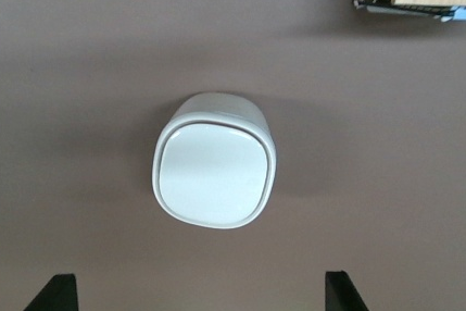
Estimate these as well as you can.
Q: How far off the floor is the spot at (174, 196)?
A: 13.5 centimeters
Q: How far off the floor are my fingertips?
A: 42.1 centimeters
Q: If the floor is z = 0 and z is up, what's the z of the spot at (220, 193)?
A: 13.4 centimeters
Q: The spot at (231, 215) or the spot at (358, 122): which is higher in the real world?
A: the spot at (231, 215)
